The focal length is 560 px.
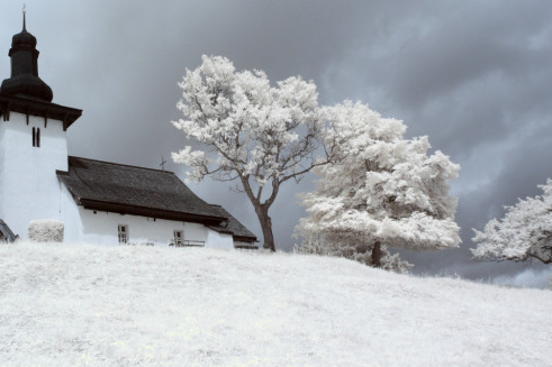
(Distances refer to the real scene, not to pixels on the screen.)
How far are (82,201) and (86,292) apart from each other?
11.9m

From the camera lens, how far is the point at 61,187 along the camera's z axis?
104 ft

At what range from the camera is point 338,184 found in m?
40.4

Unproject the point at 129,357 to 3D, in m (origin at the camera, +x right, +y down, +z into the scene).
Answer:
(-3.48, 4.10, 13.24)

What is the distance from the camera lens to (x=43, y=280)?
1968 cm

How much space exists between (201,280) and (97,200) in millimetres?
10146

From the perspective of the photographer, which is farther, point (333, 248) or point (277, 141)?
point (333, 248)

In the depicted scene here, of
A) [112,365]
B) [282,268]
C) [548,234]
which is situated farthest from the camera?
[548,234]

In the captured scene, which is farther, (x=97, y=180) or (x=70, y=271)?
(x=97, y=180)

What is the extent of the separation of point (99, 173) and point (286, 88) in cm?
1325

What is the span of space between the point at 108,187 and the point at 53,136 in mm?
4665

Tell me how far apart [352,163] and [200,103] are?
11169 millimetres

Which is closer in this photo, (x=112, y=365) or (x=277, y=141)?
(x=112, y=365)

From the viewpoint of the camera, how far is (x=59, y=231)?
27.5 meters

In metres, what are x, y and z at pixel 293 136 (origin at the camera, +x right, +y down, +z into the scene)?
(0.93, -2.90, 34.59)

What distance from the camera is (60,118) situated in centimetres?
3294

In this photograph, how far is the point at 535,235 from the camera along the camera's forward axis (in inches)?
1607

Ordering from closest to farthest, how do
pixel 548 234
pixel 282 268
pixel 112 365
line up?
pixel 112 365 < pixel 282 268 < pixel 548 234

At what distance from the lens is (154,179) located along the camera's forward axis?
3914cm

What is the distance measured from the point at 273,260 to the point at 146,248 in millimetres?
6602

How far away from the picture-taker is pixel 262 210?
3572 cm

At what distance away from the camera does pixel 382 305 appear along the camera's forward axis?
22775 mm

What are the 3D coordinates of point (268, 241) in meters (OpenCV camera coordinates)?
(-0.65, 3.48, 34.89)
